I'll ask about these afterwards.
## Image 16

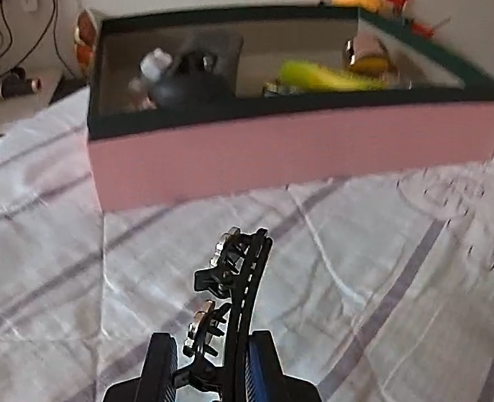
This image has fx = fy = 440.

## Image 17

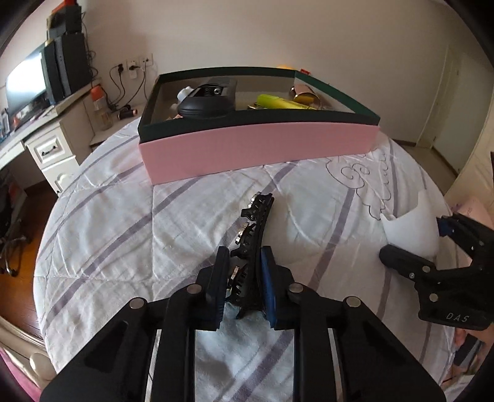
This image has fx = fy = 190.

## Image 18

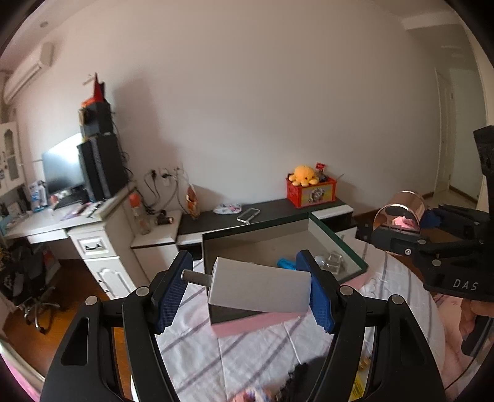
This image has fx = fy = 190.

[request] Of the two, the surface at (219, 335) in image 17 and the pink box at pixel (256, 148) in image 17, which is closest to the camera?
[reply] The surface at (219, 335) in image 17.
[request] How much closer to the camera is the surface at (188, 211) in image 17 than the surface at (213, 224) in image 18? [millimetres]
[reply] 1054 mm.
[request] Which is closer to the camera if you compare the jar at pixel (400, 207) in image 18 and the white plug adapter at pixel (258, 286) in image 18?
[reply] The white plug adapter.
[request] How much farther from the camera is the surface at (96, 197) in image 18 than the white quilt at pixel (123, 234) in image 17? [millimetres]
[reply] 752 mm.
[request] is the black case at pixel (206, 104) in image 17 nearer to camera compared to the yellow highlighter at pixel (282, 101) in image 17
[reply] Yes.
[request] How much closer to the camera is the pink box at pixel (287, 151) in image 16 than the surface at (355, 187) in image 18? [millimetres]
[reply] 1294 mm.
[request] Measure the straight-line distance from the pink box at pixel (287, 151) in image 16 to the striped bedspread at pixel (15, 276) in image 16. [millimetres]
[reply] Around 162 mm.
